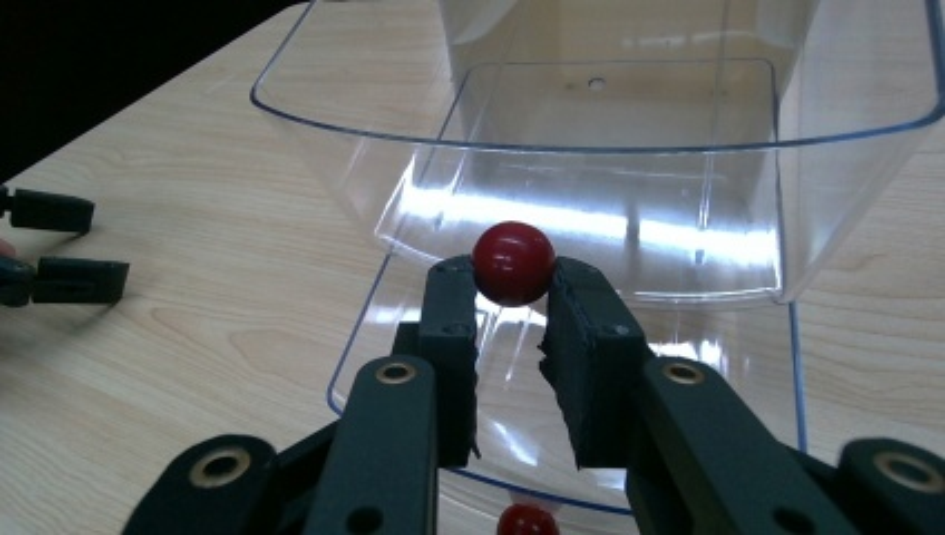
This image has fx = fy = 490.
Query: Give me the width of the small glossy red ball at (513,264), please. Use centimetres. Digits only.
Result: 1.7
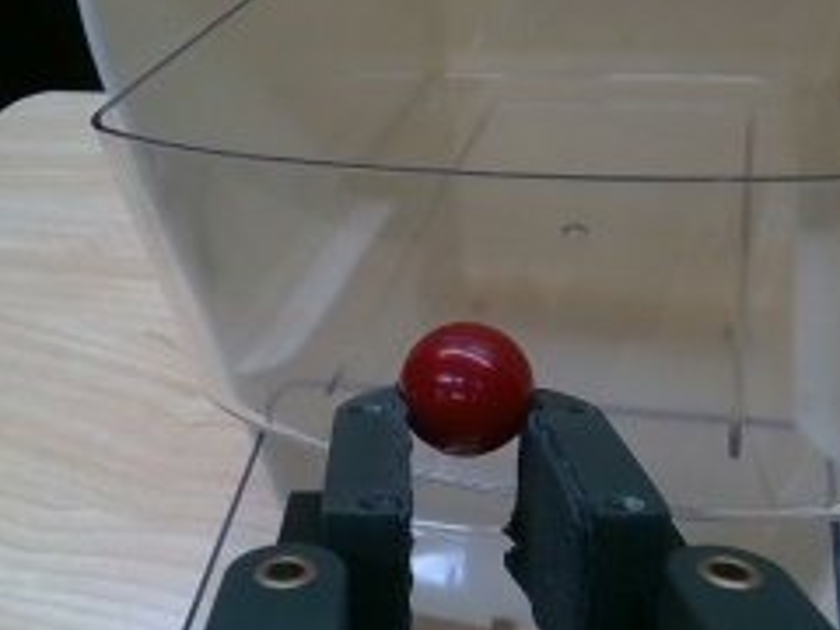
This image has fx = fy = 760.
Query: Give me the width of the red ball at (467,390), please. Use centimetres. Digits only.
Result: 1.9
